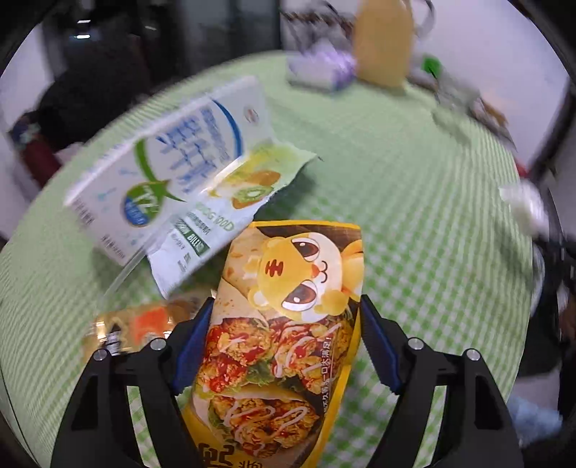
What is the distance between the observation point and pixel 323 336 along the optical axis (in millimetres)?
101

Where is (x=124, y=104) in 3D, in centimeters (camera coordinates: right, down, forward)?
(-61.4, -52.8, 54.2)

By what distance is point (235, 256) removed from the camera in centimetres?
13.3

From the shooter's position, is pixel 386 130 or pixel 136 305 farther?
pixel 386 130

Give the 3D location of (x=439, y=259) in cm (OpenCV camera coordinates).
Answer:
(15.3, 1.6, 18.2)

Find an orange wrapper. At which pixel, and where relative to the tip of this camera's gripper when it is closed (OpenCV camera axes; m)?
(143, 324), offset (-0.118, 0.033, 0.018)

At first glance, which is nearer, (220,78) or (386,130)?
(386,130)

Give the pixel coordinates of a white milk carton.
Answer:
(169, 169)

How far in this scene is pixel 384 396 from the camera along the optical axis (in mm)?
126

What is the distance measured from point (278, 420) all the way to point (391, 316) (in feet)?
0.40

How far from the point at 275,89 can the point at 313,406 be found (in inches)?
18.77

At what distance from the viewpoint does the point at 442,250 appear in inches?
7.34

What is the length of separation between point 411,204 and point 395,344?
0.19 meters

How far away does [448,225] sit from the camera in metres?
0.20

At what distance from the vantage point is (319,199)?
0.22 meters

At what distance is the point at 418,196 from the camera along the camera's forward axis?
0.728ft

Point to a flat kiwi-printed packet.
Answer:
(230, 212)

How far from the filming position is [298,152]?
215 millimetres

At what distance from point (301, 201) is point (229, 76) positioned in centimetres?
46.7

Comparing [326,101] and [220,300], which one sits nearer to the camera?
[220,300]

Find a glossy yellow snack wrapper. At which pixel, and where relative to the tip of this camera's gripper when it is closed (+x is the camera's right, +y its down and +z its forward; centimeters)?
(288, 324), offset (0.1, 0.5, -2.5)
